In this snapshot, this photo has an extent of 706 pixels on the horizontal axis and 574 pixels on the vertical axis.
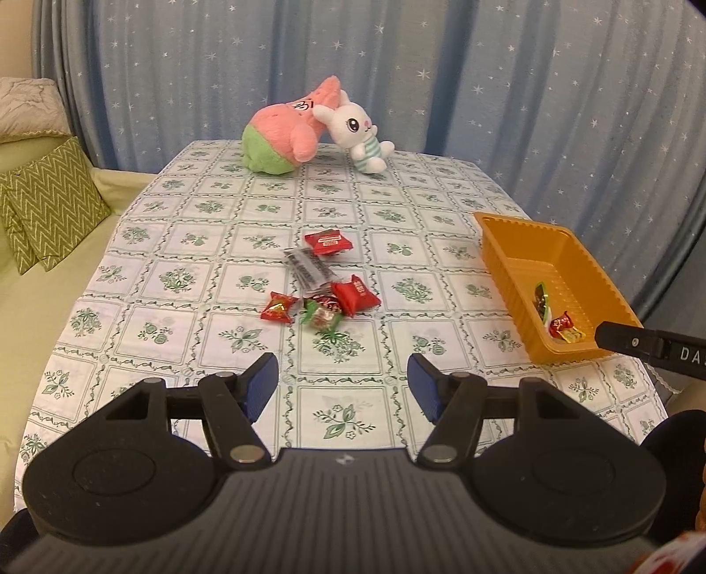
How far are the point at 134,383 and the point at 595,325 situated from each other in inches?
24.02

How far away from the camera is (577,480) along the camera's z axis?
43 mm

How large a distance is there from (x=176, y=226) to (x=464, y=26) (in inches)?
35.12

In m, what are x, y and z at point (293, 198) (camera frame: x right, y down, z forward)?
(-0.089, -0.143, 0.562)

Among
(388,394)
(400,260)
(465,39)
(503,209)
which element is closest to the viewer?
(388,394)

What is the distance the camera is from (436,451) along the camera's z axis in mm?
61

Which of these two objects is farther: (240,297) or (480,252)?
(480,252)

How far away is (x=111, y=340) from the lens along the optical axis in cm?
29.7

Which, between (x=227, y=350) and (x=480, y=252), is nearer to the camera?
(x=227, y=350)

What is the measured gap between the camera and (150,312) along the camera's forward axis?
1.105ft

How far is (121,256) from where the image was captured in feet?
1.294

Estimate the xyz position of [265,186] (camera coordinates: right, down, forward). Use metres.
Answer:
(-0.147, -0.172, 0.587)

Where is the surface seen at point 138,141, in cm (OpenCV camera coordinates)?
(-81.4, -54.6, 103.5)

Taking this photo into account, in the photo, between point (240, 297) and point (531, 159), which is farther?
point (531, 159)

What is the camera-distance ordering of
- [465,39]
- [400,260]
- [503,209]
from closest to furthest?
[400,260] < [503,209] < [465,39]

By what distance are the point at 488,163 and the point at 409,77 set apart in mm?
369

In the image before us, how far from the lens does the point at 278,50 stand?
0.818 meters

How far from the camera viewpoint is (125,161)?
1094 millimetres

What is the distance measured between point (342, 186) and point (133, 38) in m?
1.029

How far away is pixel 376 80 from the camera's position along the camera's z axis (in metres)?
0.813

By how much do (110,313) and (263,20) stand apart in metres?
0.900

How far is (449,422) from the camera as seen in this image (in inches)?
2.82

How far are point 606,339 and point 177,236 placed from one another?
0.521 m
